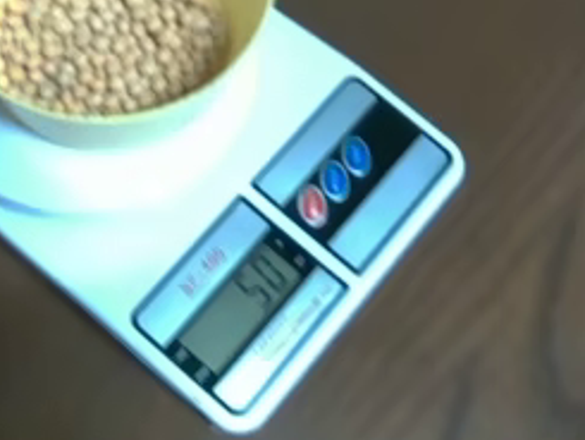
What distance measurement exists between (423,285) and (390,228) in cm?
2.9

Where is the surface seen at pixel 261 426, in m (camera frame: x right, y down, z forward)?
(-0.012, 0.078, 0.296)

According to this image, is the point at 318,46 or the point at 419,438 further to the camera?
the point at 318,46

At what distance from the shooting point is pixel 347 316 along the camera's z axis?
1.001 ft

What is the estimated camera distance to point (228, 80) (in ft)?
0.857

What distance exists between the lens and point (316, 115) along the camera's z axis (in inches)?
12.95

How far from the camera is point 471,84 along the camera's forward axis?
0.372m

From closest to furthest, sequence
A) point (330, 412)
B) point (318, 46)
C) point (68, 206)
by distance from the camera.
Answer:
point (68, 206)
point (330, 412)
point (318, 46)

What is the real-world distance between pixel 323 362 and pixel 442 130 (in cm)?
11.8

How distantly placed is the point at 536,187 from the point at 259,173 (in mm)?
121

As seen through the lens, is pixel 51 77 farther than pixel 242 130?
No

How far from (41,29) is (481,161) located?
192mm

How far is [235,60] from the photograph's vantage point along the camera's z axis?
11.30 inches

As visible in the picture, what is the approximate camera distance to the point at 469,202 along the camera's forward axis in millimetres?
348

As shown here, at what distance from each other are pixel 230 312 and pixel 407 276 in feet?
0.257

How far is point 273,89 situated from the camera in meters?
0.329

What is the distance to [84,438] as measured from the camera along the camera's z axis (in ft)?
0.928

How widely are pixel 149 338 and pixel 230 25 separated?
0.405 feet

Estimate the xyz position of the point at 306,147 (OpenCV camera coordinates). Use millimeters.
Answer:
(4, -29, 323)

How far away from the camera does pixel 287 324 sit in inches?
11.72

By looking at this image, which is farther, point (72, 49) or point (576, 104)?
point (576, 104)

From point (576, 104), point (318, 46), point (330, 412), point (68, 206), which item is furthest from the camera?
point (576, 104)

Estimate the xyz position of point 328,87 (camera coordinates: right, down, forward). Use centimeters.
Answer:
(1.3, -5.5, 33.5)
